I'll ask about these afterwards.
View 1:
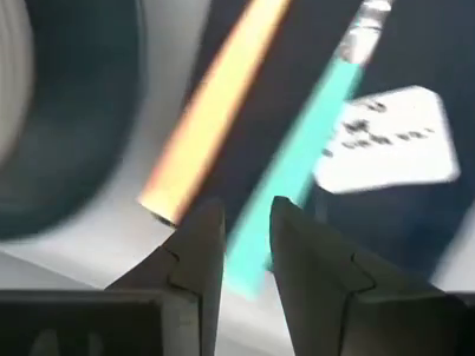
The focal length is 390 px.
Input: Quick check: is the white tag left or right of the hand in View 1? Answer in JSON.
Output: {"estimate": "right"}
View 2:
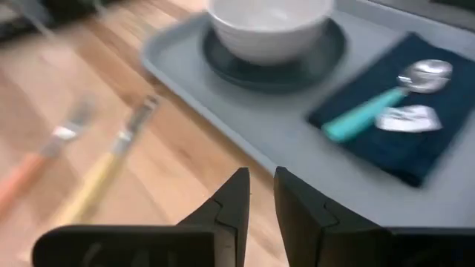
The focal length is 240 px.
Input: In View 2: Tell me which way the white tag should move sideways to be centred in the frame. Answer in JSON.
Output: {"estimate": "left"}
